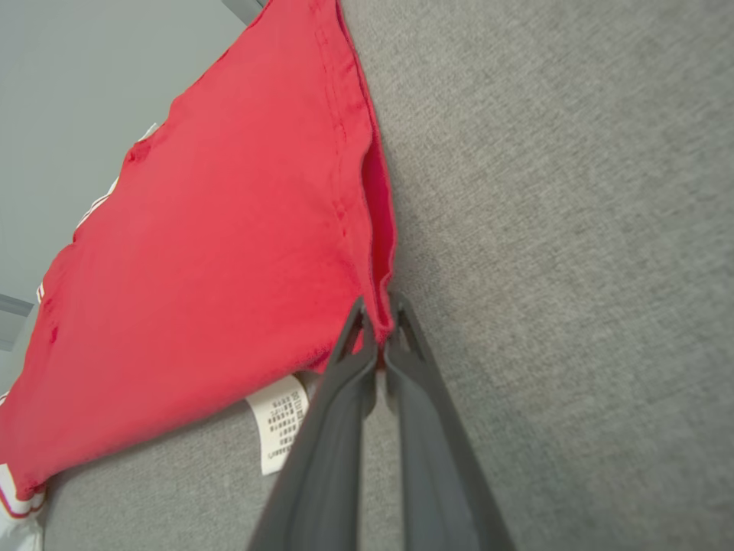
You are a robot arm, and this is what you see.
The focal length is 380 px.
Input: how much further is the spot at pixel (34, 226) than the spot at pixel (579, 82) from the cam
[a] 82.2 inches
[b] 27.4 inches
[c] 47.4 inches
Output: b
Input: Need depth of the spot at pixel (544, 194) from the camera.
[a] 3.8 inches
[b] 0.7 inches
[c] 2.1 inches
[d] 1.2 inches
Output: a
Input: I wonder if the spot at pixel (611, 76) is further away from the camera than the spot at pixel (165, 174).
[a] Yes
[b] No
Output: b
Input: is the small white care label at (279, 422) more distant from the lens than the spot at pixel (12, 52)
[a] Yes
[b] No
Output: b
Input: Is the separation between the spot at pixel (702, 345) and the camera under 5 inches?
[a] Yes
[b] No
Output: a
